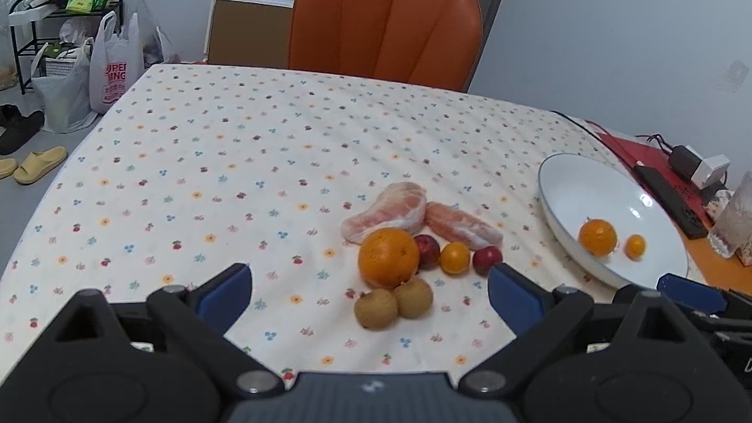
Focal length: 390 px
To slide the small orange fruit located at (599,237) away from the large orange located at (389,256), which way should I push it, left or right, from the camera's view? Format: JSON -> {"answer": "right"}
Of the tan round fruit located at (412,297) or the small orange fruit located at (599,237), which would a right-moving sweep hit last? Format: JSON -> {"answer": "the small orange fruit"}
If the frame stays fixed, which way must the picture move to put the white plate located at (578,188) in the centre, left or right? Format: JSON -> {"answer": "left"}
